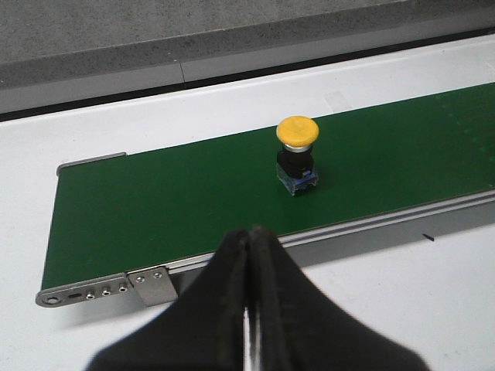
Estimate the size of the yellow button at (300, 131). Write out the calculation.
Physical size: about 3.6 cm
Opposite edges: (276, 131), (318, 131)
Size in pixels = 318 - 276 = 42 px
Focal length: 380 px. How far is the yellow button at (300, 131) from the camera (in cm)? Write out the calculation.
Depth = focal length * physical size / size in pixels = 380 * 3.6 / 42 = 32.6 cm
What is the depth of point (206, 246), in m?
0.350
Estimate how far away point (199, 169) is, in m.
0.415
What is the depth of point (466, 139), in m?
0.415
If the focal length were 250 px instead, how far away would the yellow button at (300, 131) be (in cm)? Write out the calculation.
Depth = focal length * physical size / size in pixels = 250 * 3.6 / 42 = 21.4 cm
